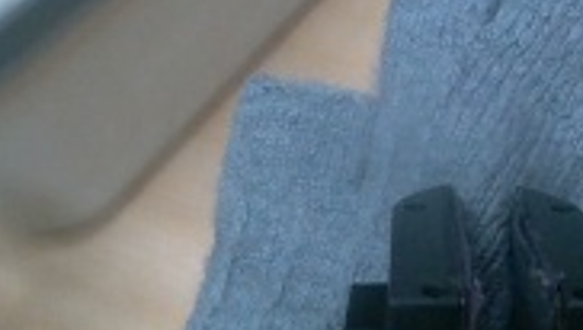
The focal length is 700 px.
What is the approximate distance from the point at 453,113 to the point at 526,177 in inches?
0.60

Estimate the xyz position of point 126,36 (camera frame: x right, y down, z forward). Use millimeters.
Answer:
(-52, -41, 240)

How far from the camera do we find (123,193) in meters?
0.267

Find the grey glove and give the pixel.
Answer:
(568,75)

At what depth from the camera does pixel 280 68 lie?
298 mm

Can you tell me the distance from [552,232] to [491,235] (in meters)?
0.014

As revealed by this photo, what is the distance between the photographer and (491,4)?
11.4 cm

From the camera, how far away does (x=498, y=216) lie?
0.314 ft

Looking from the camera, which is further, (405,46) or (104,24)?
(104,24)

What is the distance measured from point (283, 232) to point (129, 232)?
158 mm

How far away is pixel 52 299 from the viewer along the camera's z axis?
0.824 feet

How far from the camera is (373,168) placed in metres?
0.108

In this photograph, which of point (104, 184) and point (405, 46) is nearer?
point (405, 46)

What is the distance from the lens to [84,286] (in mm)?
251

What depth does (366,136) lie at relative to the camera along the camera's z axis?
11.3 centimetres

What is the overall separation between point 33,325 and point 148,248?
44mm

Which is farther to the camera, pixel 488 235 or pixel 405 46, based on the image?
pixel 405 46

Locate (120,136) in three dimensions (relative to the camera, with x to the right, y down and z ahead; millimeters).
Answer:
(-58, -9, 255)
